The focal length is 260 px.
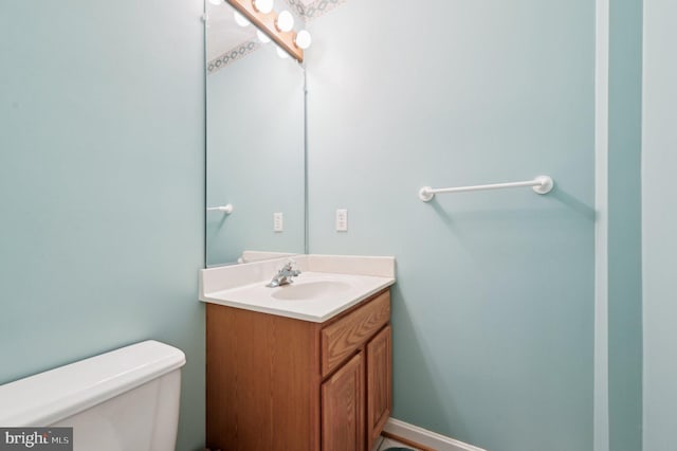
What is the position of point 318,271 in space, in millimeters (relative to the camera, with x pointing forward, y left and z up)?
(1540, 116, -274)

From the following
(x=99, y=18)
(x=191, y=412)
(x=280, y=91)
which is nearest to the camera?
(x=99, y=18)

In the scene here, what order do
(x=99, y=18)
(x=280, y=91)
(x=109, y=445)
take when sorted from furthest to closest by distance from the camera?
(x=280, y=91) > (x=99, y=18) > (x=109, y=445)

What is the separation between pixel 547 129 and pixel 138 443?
169 centimetres

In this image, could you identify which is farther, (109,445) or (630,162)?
(630,162)

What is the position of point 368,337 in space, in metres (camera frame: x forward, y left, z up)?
(1.11, -0.13, -0.48)

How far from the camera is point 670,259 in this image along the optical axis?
619 millimetres

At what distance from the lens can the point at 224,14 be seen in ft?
3.70

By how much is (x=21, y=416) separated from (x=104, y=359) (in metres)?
0.23

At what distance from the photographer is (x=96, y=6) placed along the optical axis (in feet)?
2.47

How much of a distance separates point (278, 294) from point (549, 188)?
1189 mm

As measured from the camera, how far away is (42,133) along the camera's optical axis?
0.66m

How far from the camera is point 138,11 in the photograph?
843 millimetres

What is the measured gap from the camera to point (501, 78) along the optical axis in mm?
1115

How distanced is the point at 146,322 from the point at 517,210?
57.4 inches

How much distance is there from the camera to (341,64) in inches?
58.1

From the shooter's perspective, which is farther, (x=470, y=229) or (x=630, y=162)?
(x=470, y=229)

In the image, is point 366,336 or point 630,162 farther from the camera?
point 366,336

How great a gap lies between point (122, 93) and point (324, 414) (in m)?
1.18

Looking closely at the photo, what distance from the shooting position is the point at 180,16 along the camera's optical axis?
965 millimetres

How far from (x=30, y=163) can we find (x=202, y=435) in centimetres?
108

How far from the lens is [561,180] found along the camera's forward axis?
3.34ft

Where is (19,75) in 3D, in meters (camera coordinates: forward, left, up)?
(0.63, 0.77, 0.36)
